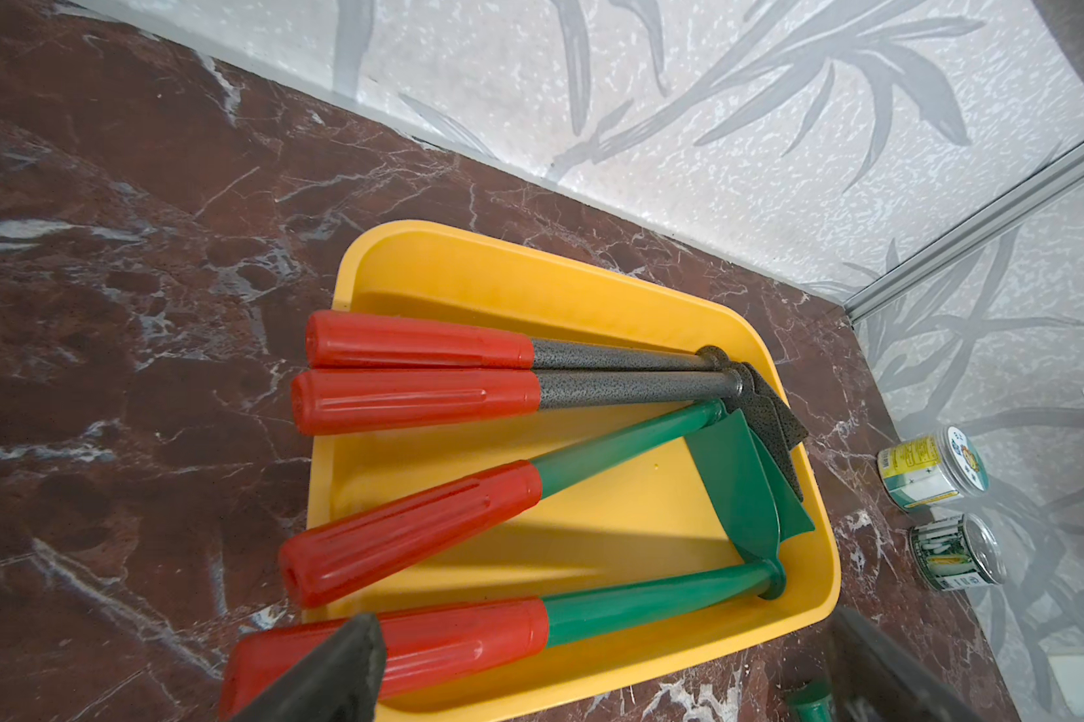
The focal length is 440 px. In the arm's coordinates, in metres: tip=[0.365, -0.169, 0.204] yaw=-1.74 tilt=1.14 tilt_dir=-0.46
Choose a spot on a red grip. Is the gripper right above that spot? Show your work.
Red grip: at (341, 556)
Where the gripper would land: (463, 661)
Gap right in the picture ≈ -0.050 m
Gap up in the picture ≈ 0.028 m
Picture right, in the arm's axes = (cos(yaw), sin(yaw)) = (cos(-1.74), sin(-1.74)) = (-0.168, -0.986)
Picture up, in the arm's axes = (-sin(yaw), cos(yaw)) = (0.986, -0.168)
Move = gap right · picture right + gap up · picture up = -0.050 · (-0.168, -0.986) + 0.028 · (0.986, -0.168) = (0.036, 0.045) m
New position = tip + move = (0.365, -0.169) + (0.036, 0.045) = (0.401, -0.124) m
Distance to move = √(0.036² + 0.045²) = 0.058 m
Lined up (within 0.02 m)? 0.058 ≥ 0.02, so no
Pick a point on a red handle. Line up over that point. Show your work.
Red handle: at (341, 400)
Where the gripper would land: (463, 661)
Gap right in the picture ≈ -0.067 m
Gap up in the picture ≈ 0.083 m
Picture right, in the arm's axes = (cos(yaw), sin(yaw)) = (cos(-1.74), sin(-1.74)) = (-0.168, -0.986)
Picture up, in the arm's axes = (-sin(yaw), cos(yaw)) = (0.986, -0.168)
Move = gap right · picture right + gap up · picture up = -0.067 · (-0.168, -0.986) + 0.083 · (0.986, -0.168) = (0.093, 0.052) m
New position = tip + move = (0.365, -0.169) + (0.093, 0.052) = (0.458, -0.117) m
Distance to move = √(0.093² + 0.052²) = 0.107 m
Lined up already (within 0.02 m)? 0.107 ≥ 0.02, so no
